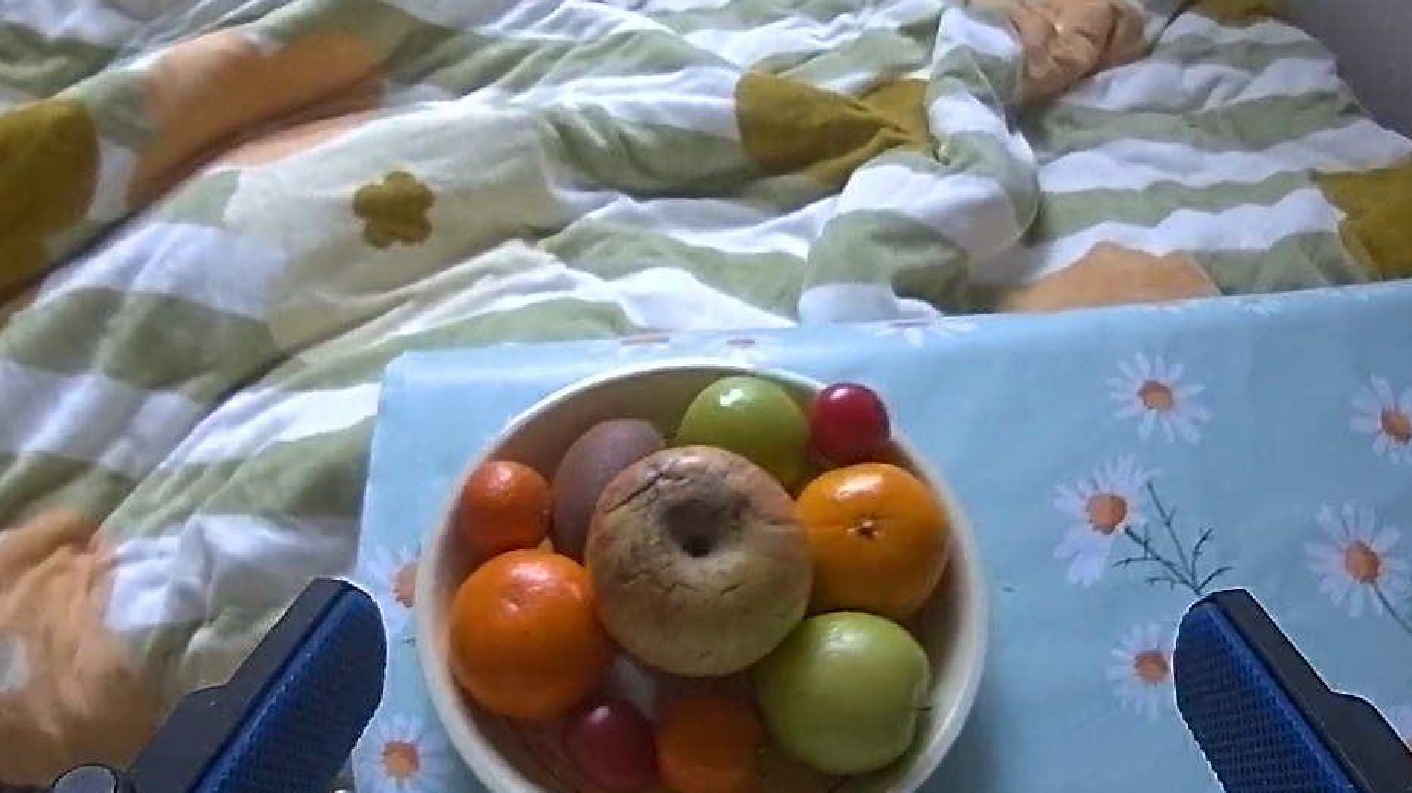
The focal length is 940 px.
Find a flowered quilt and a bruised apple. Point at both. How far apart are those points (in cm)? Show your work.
Flowered quilt: at (16, 438), depth: about 52.3 cm
Bruised apple: at (694, 542), depth: about 27.6 cm
Gap across the image: about 54.7 cm
Depth gap = 52.3 - 27.6 = 24.7 cm
Total distance = sqrt(gap across the image^2 + depth gap^2) = sqrt(54.7^2 + 24.7^2) = 60.0 cm
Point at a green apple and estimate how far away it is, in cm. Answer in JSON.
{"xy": [847, 679], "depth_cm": 27.0}
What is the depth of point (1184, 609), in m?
0.35
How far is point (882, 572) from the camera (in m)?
0.30
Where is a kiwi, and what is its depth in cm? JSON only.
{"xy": [575, 471], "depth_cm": 33.3}
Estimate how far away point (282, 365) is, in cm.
63.4
